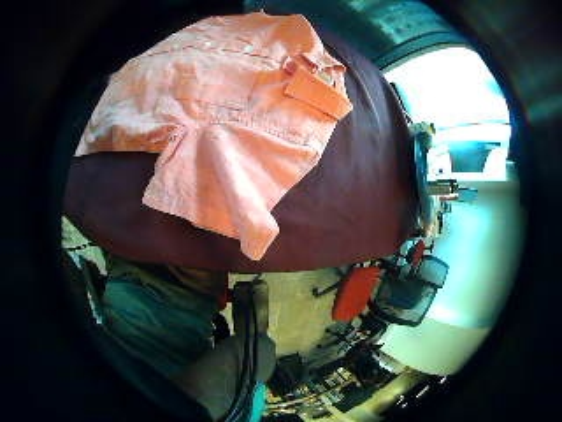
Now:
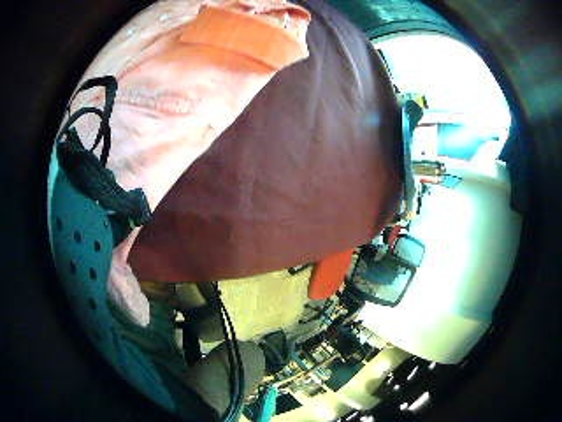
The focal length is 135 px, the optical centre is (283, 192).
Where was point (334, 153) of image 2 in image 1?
[363, 176]
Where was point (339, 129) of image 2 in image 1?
[365, 160]
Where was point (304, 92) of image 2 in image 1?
[344, 137]
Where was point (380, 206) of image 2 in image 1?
[398, 221]
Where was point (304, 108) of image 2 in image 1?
[344, 148]
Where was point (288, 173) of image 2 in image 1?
[337, 189]
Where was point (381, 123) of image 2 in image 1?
[395, 151]
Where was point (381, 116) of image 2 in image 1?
[395, 146]
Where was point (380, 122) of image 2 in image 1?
[394, 150]
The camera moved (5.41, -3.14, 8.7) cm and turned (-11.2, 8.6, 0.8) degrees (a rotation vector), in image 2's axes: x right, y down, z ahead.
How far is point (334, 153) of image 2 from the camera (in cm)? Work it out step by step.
Match in image 1: (363, 176)
Lens distortion: too large to triangulate
Estimated depth ~ 17.9 cm
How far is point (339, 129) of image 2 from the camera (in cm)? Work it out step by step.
Match in image 1: (365, 160)
Lens distortion: too large to triangulate
Estimated depth ~ 17.7 cm
